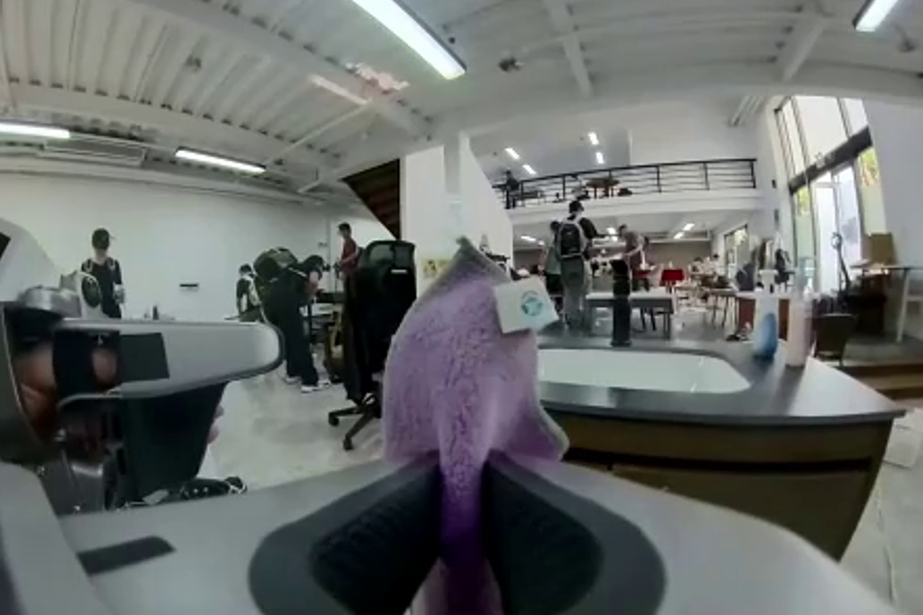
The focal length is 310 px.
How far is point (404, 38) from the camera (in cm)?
176.3
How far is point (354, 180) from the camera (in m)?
4.698
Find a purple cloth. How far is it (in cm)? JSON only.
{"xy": [463, 392], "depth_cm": 10.2}
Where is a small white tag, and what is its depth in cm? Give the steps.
Pixel: (524, 302)
Edges: (499, 310), (551, 300)
Size in pixels = √((551 − 499)² + (310 − 300)²) = 53 px
Real size ≈ 1.9 cm
Depth = focal length × real size ÷ size in pixels = 310 × 1.9 ÷ 53 = 11.1 cm
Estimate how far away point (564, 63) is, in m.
2.462
